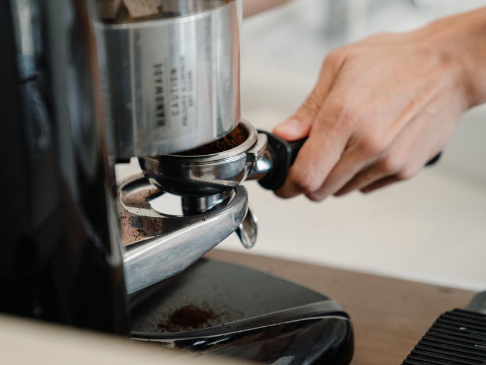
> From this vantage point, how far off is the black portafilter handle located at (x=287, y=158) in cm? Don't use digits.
Sixty-six centimetres
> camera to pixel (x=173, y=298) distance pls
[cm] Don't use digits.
Sixty-five centimetres
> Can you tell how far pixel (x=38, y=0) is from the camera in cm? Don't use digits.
Forty-five centimetres
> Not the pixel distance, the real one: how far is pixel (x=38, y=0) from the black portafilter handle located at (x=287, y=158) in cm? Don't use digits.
Twenty-four centimetres
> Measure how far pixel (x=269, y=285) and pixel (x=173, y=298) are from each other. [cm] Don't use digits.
Five centimetres
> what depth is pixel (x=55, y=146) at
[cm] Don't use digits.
Forty-six centimetres
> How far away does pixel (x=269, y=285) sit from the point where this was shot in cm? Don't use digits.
Sixty-six centimetres
